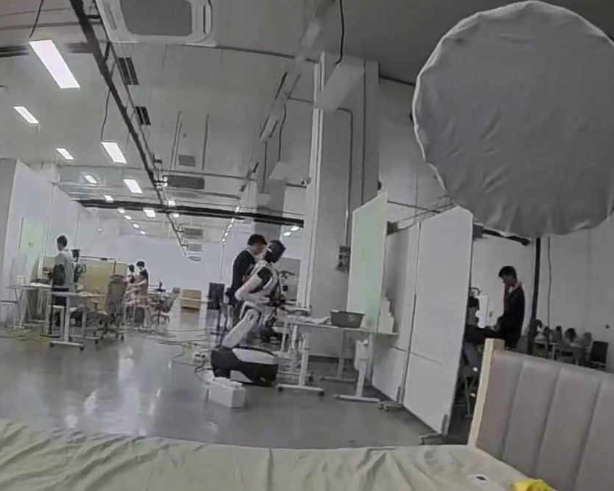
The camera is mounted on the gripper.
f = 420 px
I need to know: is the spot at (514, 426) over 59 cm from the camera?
Yes

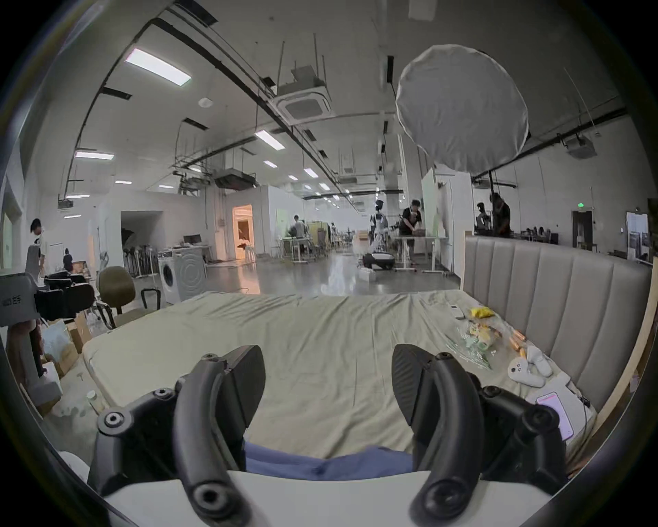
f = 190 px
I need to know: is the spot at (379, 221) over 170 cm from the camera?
Yes

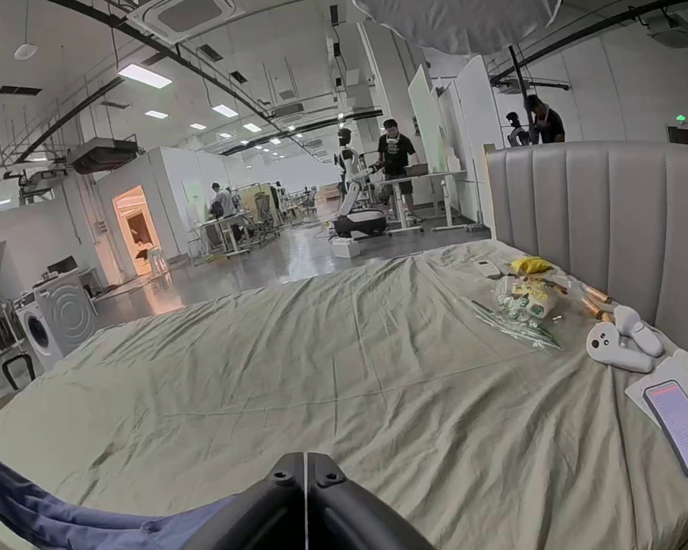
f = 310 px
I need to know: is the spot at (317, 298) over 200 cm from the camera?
No

